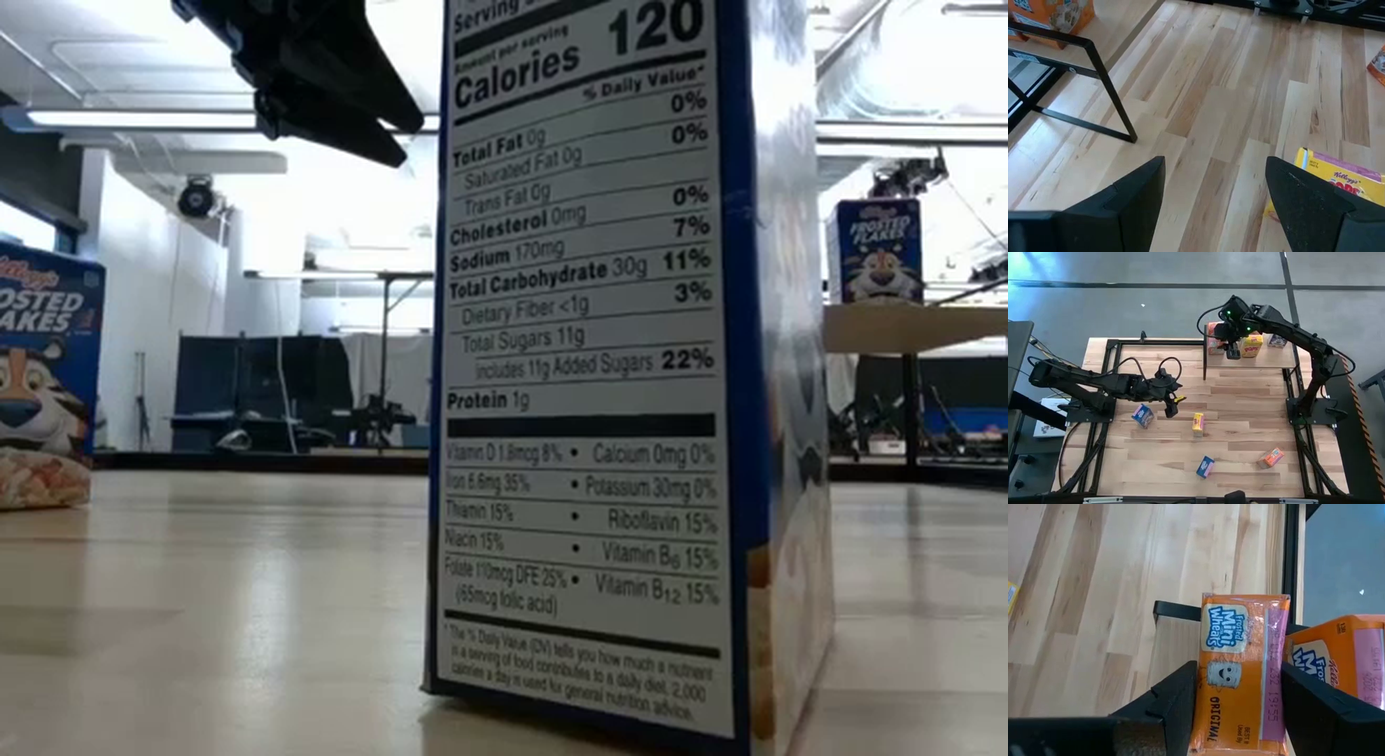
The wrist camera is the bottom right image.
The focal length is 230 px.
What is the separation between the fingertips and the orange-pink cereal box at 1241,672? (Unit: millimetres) Estimated at 17 millimetres.
